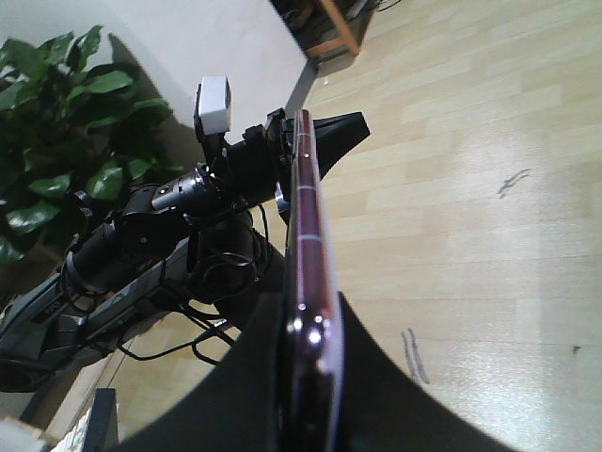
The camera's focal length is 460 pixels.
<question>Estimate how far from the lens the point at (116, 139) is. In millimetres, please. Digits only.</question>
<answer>1798</answer>
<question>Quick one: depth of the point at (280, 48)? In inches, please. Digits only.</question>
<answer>99.5</answer>
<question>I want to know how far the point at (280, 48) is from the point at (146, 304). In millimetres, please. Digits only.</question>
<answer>2257</answer>
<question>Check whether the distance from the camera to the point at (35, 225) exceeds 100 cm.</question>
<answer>yes</answer>
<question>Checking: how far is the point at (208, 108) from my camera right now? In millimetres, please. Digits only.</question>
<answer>376</answer>
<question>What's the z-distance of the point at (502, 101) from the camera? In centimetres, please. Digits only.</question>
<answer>174.9</answer>
